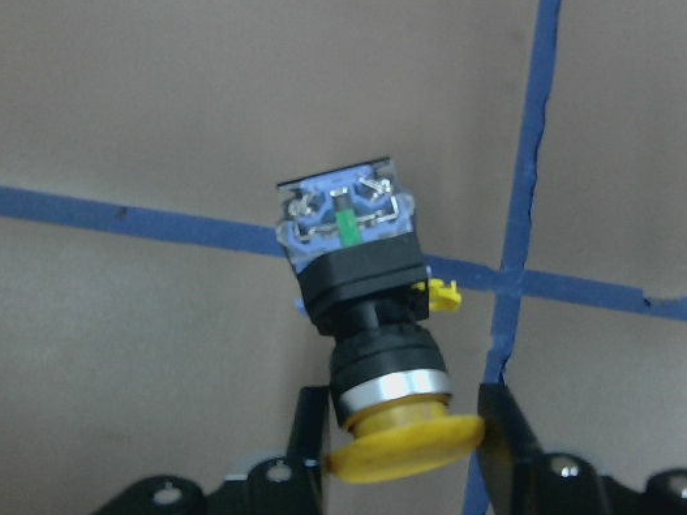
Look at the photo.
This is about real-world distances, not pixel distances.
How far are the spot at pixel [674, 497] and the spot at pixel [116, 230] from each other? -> 6.9 in
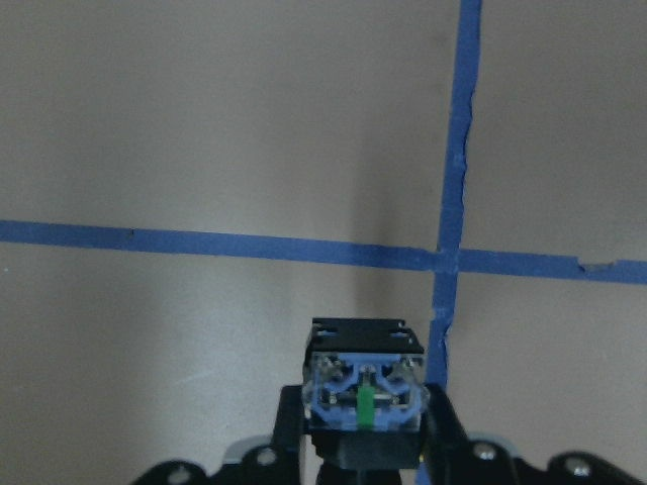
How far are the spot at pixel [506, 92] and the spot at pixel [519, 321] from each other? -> 3.8 in
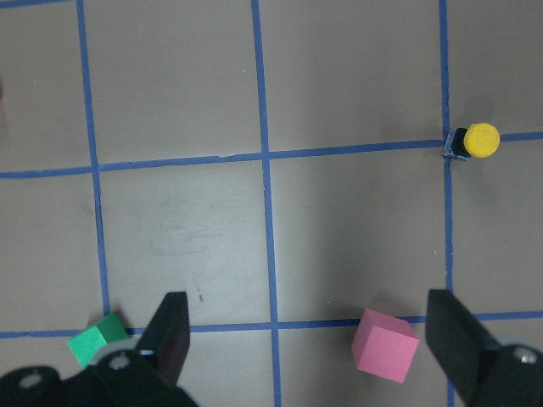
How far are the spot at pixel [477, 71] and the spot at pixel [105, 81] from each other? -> 19.3 in
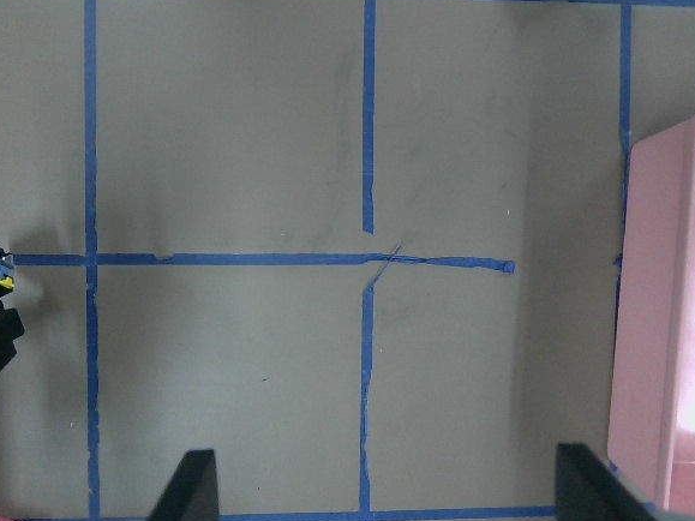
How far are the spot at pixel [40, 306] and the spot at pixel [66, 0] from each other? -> 10.4 in
